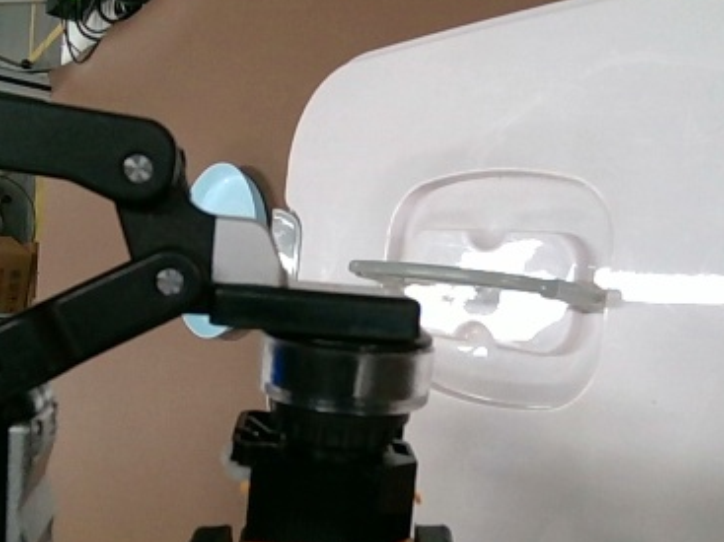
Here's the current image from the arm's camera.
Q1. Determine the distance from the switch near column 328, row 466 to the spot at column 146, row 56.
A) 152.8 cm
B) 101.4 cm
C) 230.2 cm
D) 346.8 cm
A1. B

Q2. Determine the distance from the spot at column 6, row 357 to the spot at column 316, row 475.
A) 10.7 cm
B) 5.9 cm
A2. B

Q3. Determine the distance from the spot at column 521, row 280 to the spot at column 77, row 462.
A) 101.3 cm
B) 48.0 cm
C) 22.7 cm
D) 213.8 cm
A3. A

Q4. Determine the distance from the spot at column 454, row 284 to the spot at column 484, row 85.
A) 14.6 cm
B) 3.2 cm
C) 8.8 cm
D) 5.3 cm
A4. C

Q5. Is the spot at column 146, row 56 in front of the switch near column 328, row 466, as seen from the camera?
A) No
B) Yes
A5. A

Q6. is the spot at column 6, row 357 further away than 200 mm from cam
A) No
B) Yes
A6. A

